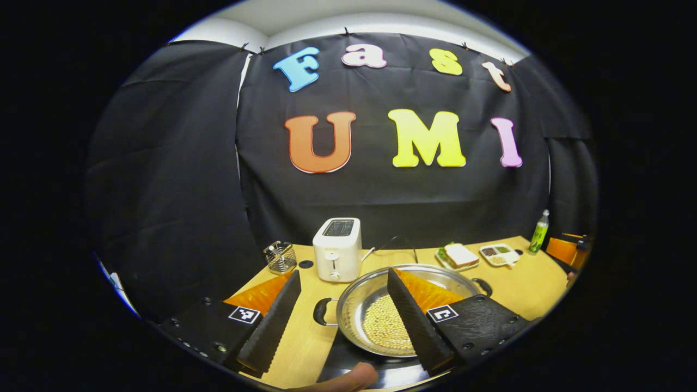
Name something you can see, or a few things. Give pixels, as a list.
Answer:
- black cooktop (348, 362)

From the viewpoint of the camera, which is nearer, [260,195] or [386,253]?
[386,253]

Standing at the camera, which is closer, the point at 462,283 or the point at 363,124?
the point at 462,283

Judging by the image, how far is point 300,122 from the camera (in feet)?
2.27

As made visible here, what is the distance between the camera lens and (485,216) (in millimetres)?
663

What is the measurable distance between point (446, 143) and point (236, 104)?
1.05 m

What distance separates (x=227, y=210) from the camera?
2.075ft

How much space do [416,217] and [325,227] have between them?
0.41m

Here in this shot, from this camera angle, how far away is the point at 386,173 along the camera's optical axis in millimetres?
706

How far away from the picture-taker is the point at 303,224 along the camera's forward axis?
76.6 cm

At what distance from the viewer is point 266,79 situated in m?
0.66

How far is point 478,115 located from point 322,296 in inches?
42.72

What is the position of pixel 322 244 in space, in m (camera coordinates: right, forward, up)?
(-0.063, 0.434, -0.135)

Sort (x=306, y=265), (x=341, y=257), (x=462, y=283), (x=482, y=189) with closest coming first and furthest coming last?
(x=462, y=283) → (x=341, y=257) → (x=306, y=265) → (x=482, y=189)

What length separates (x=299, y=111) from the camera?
69.4 centimetres

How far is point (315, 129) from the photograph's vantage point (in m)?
0.70

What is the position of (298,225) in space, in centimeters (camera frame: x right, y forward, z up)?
(-22.3, 77.1, -14.3)

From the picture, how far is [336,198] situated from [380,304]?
52.1cm
